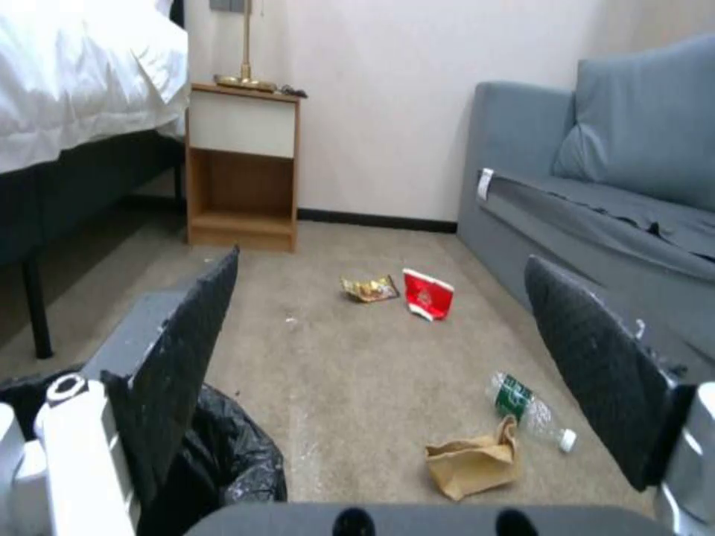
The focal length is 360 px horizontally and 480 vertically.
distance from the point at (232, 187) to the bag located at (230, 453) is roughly 1.48 m
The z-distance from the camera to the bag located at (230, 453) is 0.27 m.
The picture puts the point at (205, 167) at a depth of 1.48 m.
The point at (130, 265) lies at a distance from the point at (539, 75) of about 1.87 m.
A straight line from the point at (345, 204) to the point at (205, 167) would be 0.65 m long.
